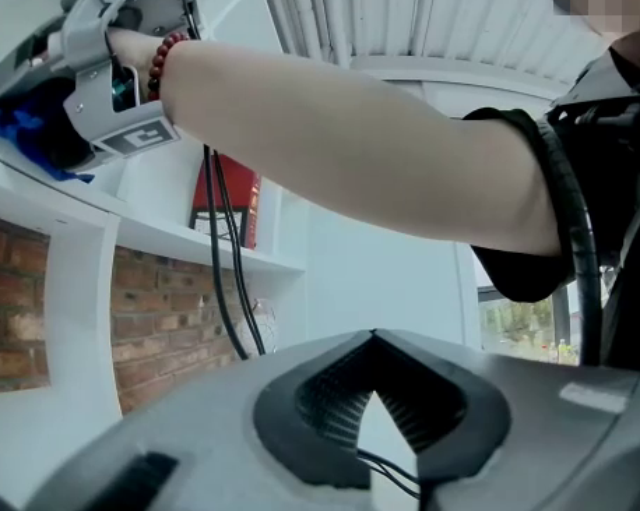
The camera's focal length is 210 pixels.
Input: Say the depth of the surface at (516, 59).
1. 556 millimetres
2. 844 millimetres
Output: 2. 844 millimetres
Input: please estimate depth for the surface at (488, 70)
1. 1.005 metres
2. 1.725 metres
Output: 1. 1.005 metres
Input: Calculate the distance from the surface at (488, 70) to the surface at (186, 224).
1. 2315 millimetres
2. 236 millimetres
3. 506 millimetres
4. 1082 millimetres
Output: 1. 2315 millimetres
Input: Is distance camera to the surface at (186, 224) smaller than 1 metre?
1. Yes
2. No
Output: 1. Yes
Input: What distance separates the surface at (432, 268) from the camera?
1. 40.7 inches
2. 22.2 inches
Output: 1. 40.7 inches
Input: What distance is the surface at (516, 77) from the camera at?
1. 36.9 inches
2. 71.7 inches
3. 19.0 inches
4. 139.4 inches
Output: 1. 36.9 inches
